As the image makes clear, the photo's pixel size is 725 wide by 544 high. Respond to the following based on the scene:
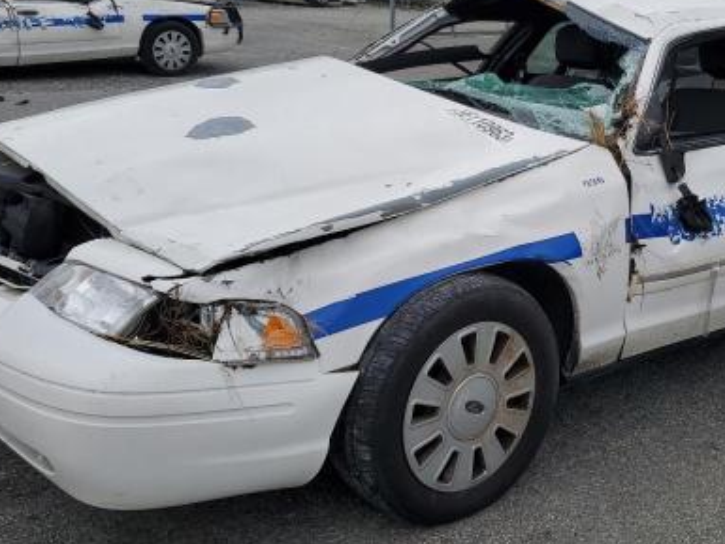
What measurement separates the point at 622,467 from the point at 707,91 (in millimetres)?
1484

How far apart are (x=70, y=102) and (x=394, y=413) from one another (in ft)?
28.6

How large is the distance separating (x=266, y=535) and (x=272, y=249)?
933mm

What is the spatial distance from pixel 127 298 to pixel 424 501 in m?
1.03

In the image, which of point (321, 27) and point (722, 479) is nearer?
point (722, 479)

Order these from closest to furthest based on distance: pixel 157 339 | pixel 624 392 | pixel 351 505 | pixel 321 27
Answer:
1. pixel 157 339
2. pixel 351 505
3. pixel 624 392
4. pixel 321 27

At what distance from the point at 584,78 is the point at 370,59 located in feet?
3.53

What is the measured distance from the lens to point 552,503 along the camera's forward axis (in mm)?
3099

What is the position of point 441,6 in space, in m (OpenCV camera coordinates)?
(0.37, -1.24, 4.52)

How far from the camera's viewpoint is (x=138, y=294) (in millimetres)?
2588

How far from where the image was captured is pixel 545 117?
345cm

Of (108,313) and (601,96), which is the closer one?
(108,313)

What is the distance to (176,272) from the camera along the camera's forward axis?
2565 millimetres

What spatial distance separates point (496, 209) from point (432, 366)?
0.52 metres

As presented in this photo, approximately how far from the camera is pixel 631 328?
3340 millimetres

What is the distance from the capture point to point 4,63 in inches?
452

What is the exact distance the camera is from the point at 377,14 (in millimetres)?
24622

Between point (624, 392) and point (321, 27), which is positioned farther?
point (321, 27)

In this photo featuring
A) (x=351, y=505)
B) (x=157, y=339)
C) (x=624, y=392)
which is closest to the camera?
(x=157, y=339)

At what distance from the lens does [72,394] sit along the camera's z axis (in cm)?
245

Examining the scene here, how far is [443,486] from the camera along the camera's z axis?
2915 millimetres

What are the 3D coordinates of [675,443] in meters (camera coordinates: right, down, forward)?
(1.14, 0.63, 3.50)

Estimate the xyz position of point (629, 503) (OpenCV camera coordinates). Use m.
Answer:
(0.86, 0.75, 3.11)
